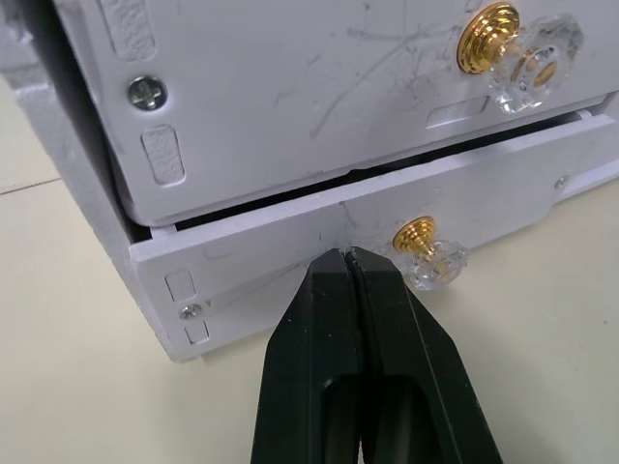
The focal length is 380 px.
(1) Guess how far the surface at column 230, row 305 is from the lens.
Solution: 0.099 m
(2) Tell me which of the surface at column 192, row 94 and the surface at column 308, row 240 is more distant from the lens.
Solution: the surface at column 308, row 240
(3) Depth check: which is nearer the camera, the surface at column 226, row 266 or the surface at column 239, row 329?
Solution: the surface at column 226, row 266
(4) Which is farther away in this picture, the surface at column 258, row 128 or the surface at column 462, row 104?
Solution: the surface at column 462, row 104
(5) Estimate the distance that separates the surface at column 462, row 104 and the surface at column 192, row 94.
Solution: 0.063 m
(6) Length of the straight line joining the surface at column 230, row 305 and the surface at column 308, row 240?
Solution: 0.028 m
